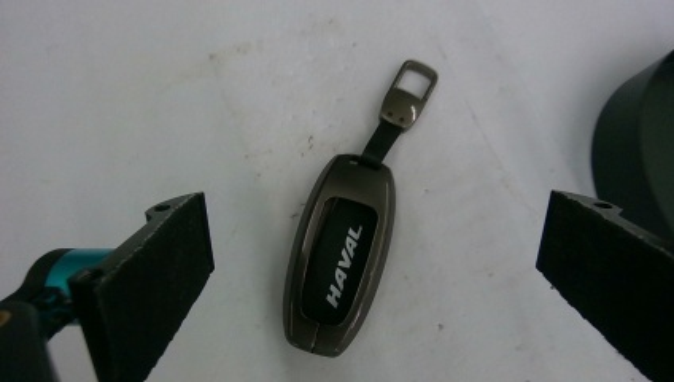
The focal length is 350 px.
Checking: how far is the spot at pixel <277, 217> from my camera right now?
The spot at pixel <277, 217> lies at roughly 16.8 cm from the camera.

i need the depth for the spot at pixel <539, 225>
The spot at pixel <539, 225> has a depth from the camera of 17.2 cm.

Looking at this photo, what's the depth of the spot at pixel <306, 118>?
In this image, the depth of the spot at pixel <306, 118> is roughly 18.0 cm.

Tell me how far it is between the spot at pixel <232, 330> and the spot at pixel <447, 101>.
The 3D distance between the spot at pixel <232, 330> and the spot at pixel <447, 101> comes to 15.6 cm.

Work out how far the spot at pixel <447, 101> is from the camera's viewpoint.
The spot at pixel <447, 101> has a depth from the camera of 18.4 cm.

